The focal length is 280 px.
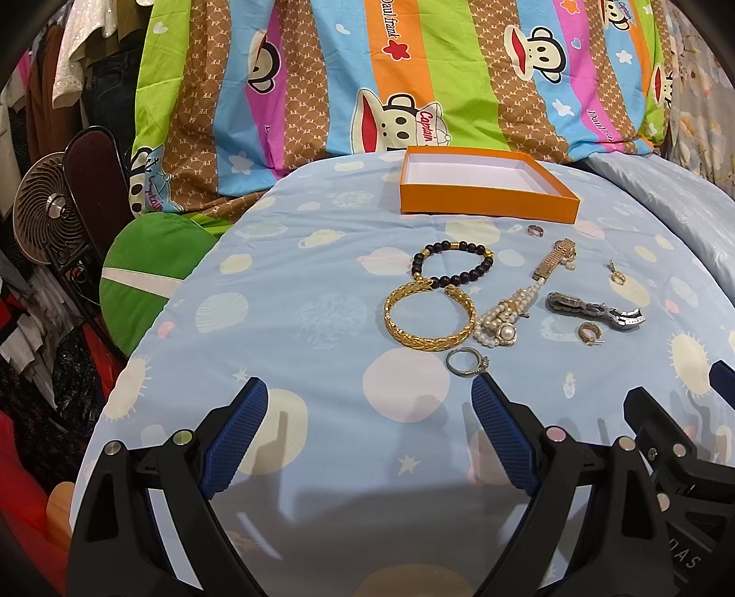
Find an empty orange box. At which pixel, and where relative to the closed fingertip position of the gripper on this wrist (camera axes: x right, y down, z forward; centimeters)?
(486, 202), offset (12.5, -13.5, 13.6)

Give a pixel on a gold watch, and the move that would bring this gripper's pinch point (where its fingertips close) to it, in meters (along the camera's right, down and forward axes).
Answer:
[554,259], offset (0.163, -0.069, 0.077)

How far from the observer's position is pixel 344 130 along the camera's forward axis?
53.8 cm

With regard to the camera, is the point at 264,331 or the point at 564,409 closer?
the point at 564,409

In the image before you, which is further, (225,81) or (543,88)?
(543,88)

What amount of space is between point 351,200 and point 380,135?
29.7 centimetres

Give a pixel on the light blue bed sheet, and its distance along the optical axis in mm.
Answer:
[299,294], 212 mm

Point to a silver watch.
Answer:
(597, 310)

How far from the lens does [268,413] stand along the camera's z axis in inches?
5.51

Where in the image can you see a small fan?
(44,211)

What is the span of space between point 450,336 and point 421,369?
27mm

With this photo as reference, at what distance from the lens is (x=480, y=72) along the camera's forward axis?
0.468 m

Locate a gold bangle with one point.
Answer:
(429, 316)

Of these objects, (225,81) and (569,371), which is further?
(225,81)

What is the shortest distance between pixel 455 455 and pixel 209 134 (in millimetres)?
662

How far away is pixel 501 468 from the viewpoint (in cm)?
10.4

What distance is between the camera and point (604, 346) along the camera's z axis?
139 millimetres

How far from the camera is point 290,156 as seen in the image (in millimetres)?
570

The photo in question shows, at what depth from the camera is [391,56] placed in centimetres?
46.7

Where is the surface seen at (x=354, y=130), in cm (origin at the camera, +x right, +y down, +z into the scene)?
(-2.8, -36.1, 53.4)

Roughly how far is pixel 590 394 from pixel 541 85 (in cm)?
76.5

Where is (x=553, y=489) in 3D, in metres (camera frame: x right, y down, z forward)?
(0.045, 0.047, 0.046)

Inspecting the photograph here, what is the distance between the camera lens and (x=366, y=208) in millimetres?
313
